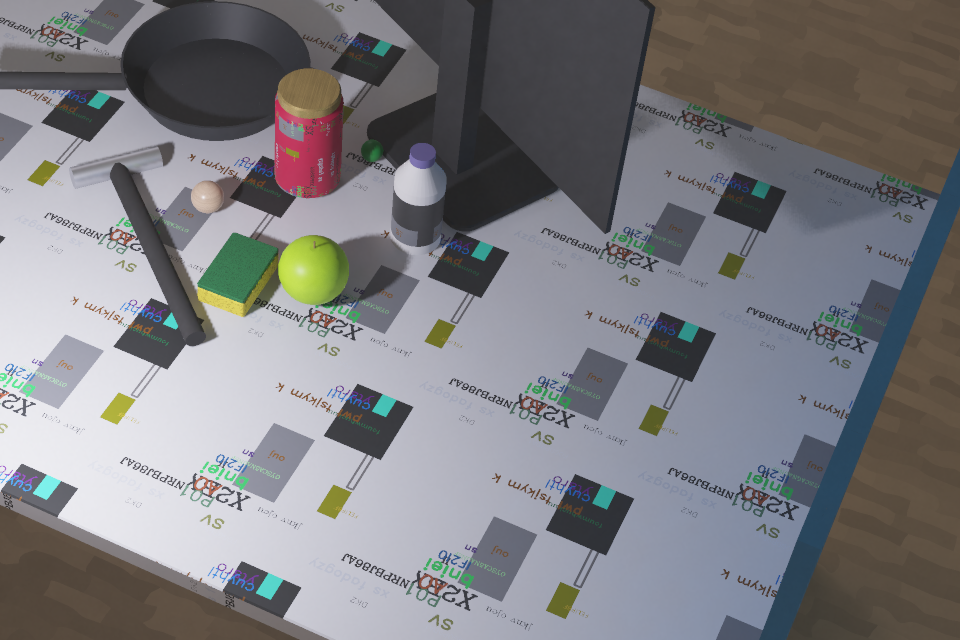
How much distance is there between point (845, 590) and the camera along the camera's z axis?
3050 millimetres

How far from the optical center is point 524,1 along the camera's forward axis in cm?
211.6

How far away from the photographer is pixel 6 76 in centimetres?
232.2

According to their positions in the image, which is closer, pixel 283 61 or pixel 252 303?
pixel 252 303

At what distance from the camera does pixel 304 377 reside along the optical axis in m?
2.147

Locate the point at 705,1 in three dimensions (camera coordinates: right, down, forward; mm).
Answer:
(475, -670, 3983)

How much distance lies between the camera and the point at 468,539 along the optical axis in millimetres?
2023

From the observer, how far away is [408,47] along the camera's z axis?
8.283ft

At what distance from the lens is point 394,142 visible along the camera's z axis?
2391mm

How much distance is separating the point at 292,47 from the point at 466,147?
295 millimetres

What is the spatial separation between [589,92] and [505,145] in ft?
1.101

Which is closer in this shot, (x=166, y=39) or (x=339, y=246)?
(x=339, y=246)

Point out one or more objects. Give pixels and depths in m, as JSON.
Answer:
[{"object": "sponge", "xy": [237, 274], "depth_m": 2.198}, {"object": "jar", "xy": [308, 133], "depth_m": 2.237}]

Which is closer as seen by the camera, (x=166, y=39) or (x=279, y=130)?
(x=279, y=130)

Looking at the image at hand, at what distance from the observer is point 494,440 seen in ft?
6.929

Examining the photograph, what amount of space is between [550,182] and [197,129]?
0.443 metres

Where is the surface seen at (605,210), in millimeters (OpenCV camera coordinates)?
(143, -125, 2157)

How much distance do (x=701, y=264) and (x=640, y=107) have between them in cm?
28.0
